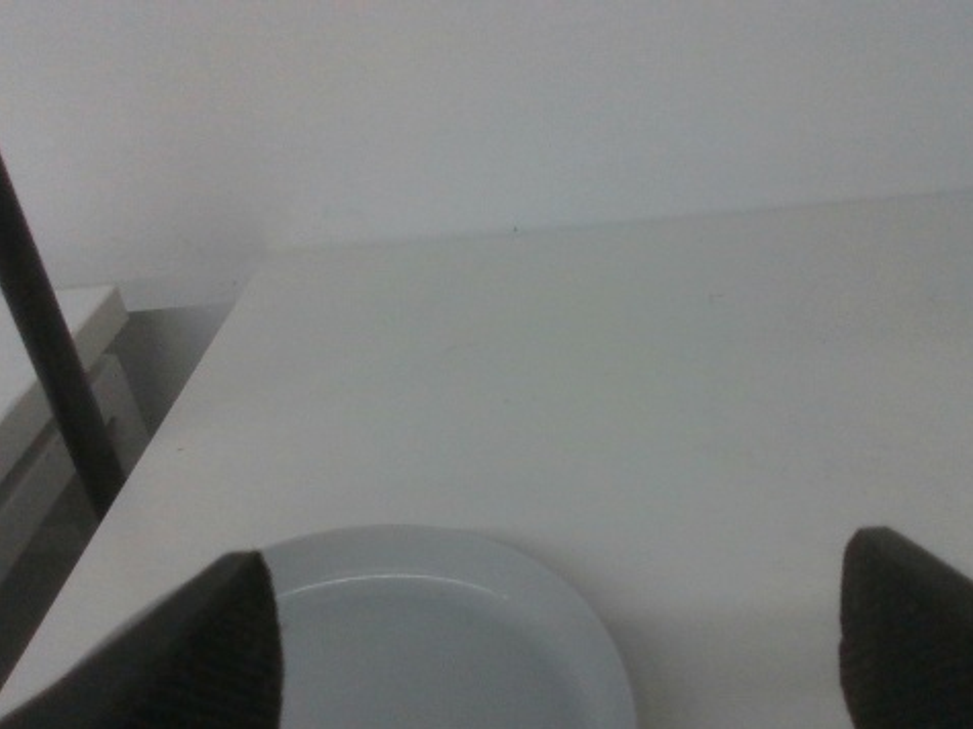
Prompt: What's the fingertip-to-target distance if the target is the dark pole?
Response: 357 mm.

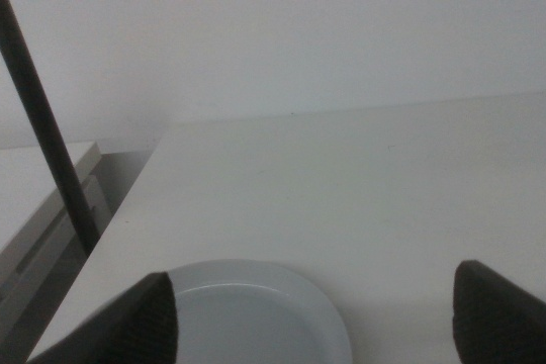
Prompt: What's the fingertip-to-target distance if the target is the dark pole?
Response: 368 mm.

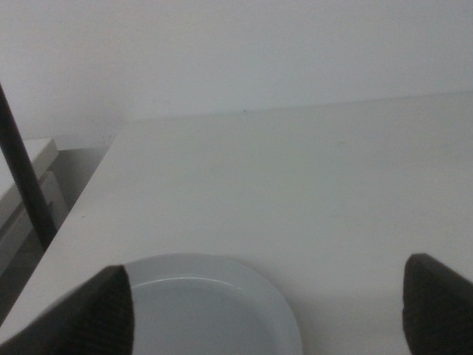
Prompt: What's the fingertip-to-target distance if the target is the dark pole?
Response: 352 mm.

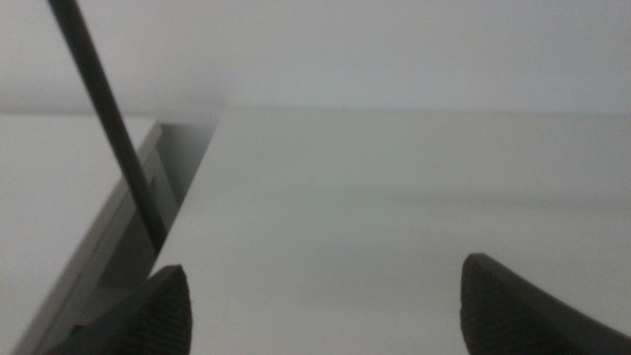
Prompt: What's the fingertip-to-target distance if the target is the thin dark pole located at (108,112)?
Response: 321 mm.

